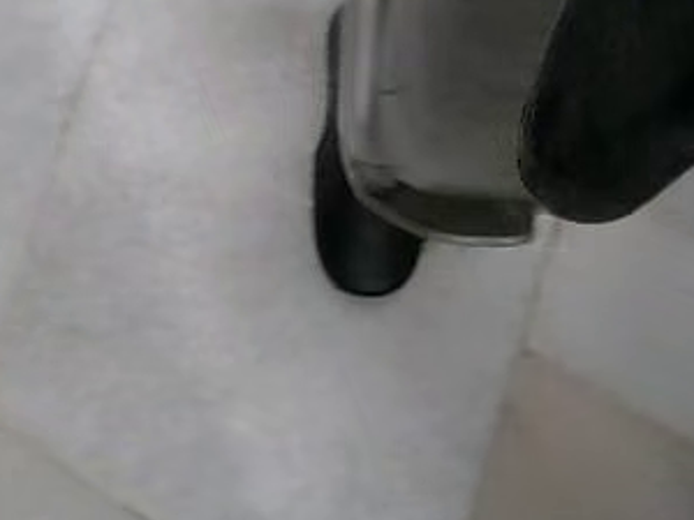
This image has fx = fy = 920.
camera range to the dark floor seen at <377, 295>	Not in this picture
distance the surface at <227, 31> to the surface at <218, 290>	16.0 cm
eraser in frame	N
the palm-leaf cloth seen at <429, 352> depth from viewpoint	Palm-leaf cloth not visible
